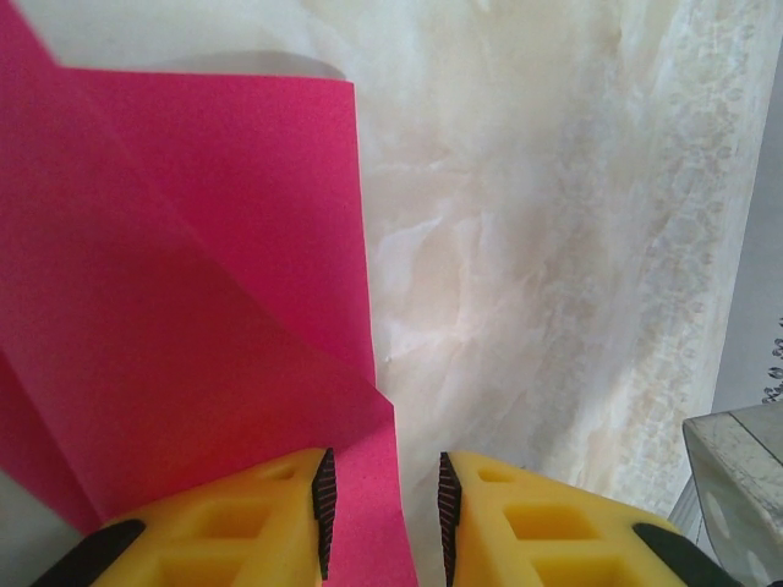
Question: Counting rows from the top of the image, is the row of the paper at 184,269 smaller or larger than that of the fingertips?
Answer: smaller

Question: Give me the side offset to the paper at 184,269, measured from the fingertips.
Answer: left by 2.9 centimeters

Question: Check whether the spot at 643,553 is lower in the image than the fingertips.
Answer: yes

